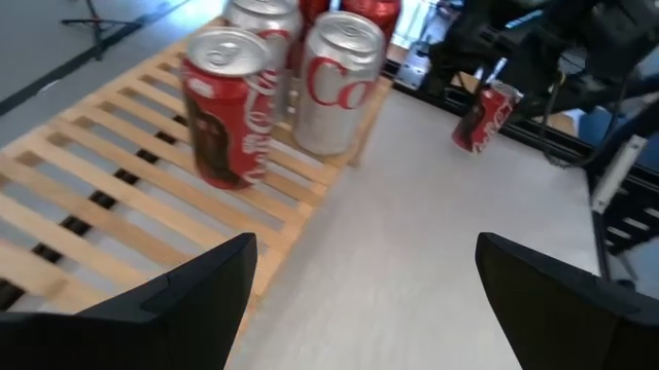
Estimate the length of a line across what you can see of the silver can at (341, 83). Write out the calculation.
True size ≈ 6.0 cm
Endpoints: (302, 79), (374, 88)
Apparent size = √((374 − 302)² + (88 − 79)²) = 73 px
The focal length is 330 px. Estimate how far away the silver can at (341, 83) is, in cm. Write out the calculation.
Distance = focal length × true size ÷ apparent size = 330 × 6.0 ÷ 73 = 27.1 cm
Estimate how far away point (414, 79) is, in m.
0.720
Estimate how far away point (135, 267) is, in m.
0.250
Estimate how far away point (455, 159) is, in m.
0.628
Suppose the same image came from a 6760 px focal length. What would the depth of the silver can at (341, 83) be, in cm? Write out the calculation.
Distance = focal length × true size ÷ apparent size = 6760 × 6.0 ÷ 73 = 555.6 cm
